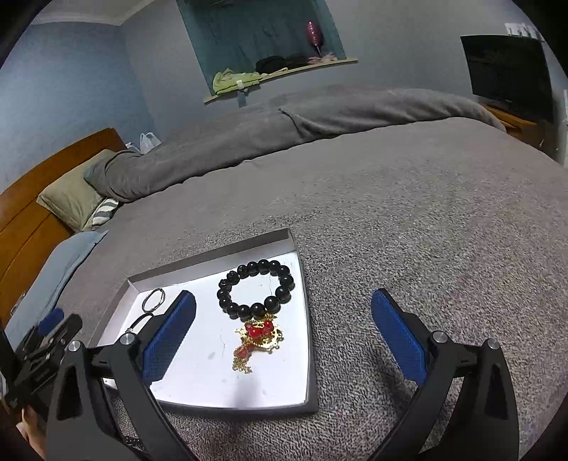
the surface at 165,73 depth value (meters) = 1.61
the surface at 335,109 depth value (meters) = 0.59
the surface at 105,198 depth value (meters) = 0.88
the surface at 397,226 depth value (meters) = 0.23
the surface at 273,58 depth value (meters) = 1.71
